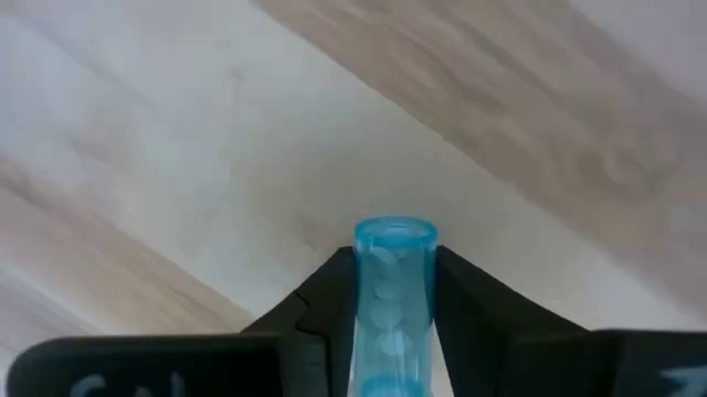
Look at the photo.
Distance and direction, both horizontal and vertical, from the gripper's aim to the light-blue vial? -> right: 0 mm, then up: 14 mm
